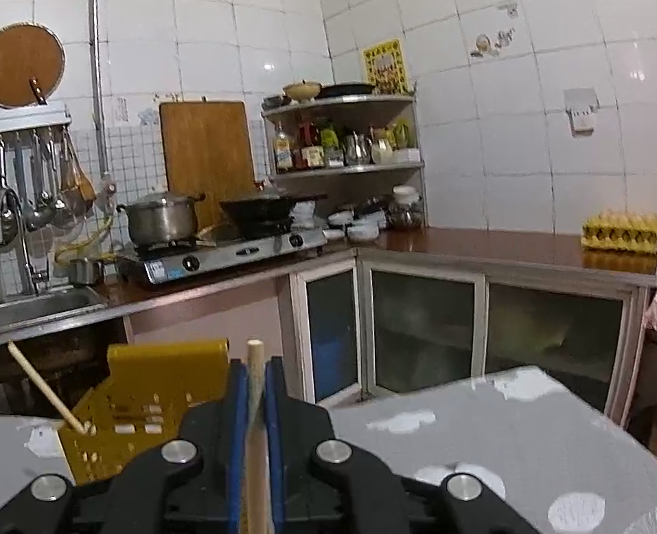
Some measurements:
[request] Compute the depth of pixel (471, 196) in camera coordinates. A rough figure will do.
[reply] approx. 6 ft
[request] Checking: how far is pixel (134, 302) from my camera right now? A rough figure will do.
[reply] approx. 4 ft
[request] Estimate depth: pixel (244, 239). A rough figure will do.
[reply] approx. 5 ft
[request] Distance from camera to pixel (345, 310): does it exceed 11 ft? Write 1 for yes and 0 for no.
[reply] 0
[request] how far pixel (392, 15) from pixel (592, 279)
A rough figure will do.
[reply] approx. 5 ft
[request] Estimate how far from the lens pixel (392, 15) is. A rough figure will do.
[reply] approx. 6 ft
[request] Pixel (230, 113) from pixel (134, 302), distance? A rough figure will do.
[reply] approx. 4 ft
